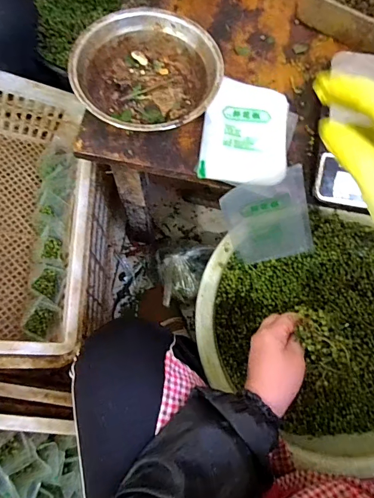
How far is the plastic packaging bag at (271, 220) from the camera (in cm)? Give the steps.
Endpoints: (227, 229), (308, 206)
Real size ≈ 11.6 cm
Apparent size = sqrt((308 - 227)^2 + (229 - 206)^2) = 84 px
Focal length ≈ 390 px
Depth = focal length * real size / apparent size = 390 * 11.6 / 84 = 53.9 cm
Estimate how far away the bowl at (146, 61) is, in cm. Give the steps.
Endpoints: (67, 69), (224, 69)
Real size ≈ 20.9 cm
Apparent size = 224 - 67 = 157 px
Depth = focal length * real size / apparent size = 390 * 20.9 / 157 = 51.9 cm
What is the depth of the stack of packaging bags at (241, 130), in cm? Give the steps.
Endpoints: (255, 86), (234, 185)
Real size ≈ 13.7 cm
Apparent size = sqrt((255 - 234)^2 + (185 - 86)^2) = 101 px
Depth = focal length * real size / apparent size = 390 * 13.7 / 101 = 52.9 cm
